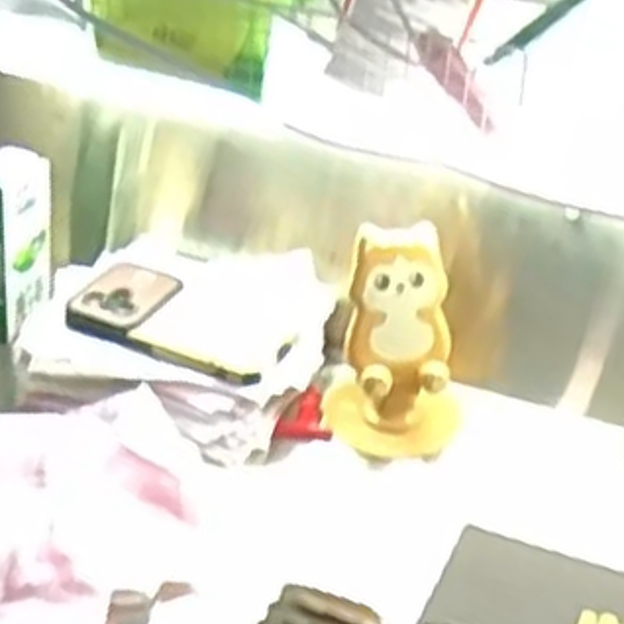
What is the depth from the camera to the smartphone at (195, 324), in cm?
86.4
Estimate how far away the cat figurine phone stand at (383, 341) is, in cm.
85.4
